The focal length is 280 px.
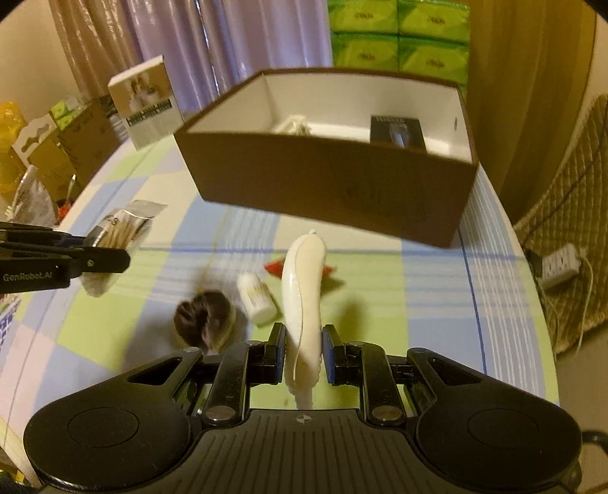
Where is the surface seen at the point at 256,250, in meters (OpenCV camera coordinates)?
(-0.055, -0.014, 0.331)

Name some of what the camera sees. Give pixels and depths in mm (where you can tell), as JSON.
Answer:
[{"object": "dark scrunchie", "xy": [203, 317], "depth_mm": 250}, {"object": "white pill bottle", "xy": [256, 294], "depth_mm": 264}, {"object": "power strip", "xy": [560, 262]}]

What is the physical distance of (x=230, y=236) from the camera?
0.349m

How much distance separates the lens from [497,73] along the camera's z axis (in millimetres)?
441

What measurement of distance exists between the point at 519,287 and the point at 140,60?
179.7cm

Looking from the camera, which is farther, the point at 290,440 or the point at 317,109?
the point at 317,109

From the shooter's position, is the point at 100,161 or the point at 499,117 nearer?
the point at 499,117

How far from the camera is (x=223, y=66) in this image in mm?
1144

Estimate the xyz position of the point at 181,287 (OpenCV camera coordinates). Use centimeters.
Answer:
(-14.4, 2.9, 31.4)

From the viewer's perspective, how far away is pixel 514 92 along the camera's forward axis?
46.5cm

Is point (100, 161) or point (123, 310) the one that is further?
point (100, 161)

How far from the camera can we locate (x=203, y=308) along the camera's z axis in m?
0.251

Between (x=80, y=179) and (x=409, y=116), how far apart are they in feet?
4.086

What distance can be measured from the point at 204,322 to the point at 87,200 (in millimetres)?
464

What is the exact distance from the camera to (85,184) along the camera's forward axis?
3.104 feet

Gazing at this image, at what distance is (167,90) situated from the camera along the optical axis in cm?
48.3

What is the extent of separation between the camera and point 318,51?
113.8 centimetres

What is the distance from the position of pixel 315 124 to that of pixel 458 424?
52.9cm
